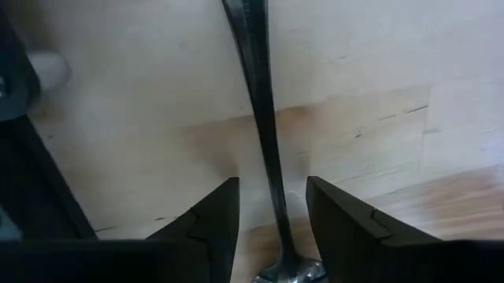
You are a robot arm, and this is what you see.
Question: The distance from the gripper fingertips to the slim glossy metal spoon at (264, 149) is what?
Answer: 1.8 cm from the fingertips.

